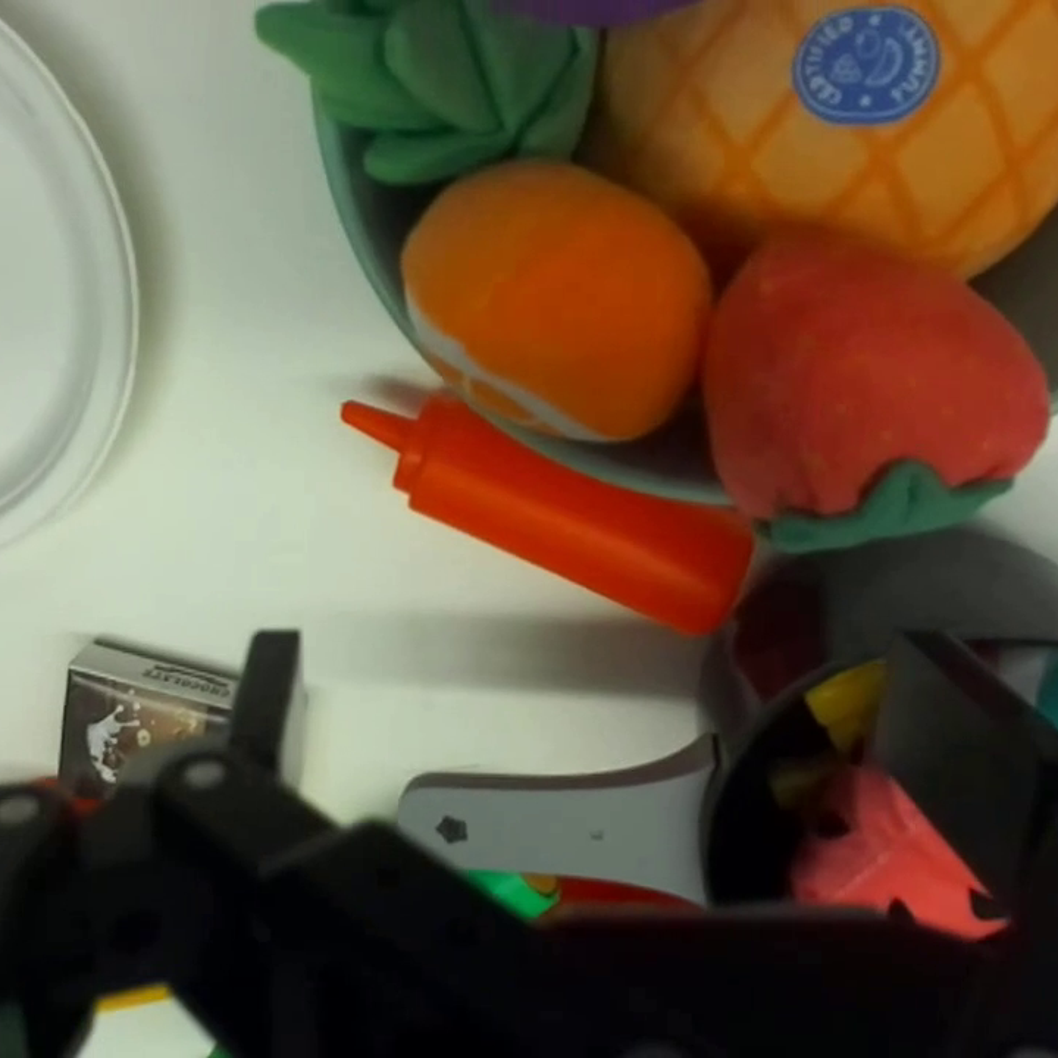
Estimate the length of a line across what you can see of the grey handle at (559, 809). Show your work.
Actual size ≈ 7.2 cm
Opposite edges: (399, 798), (701, 819)
Apparent size = √((701 - 399)² + (819 - 798)²) = 303 px
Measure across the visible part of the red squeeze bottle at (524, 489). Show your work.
Actual size ≈ 11.6 cm
Opposite edges: (343, 407), (743, 589)
Apparent size = √((743 - 343)² + (589 - 407)²) = 439 px
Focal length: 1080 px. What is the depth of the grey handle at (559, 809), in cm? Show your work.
Distance from the camera = focal length × actual size / apparent size = 1080 × 7.2 / 303 = 25.7 cm
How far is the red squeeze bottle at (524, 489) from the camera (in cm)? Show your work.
Distance from the camera = focal length × actual size / apparent size = 1080 × 11.6 / 439 = 28.5 cm
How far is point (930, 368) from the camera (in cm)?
16.6
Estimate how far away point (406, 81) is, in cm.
18.8
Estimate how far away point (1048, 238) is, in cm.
21.5
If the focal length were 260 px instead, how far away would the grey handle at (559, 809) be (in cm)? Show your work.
Distance from the camera = focal length × actual size / apparent size = 260 × 7.2 / 303 = 6.2 cm
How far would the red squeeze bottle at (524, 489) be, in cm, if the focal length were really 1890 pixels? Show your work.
Distance from the camera = focal length × actual size / apparent size = 1890 × 11.6 / 439 = 49.9 cm
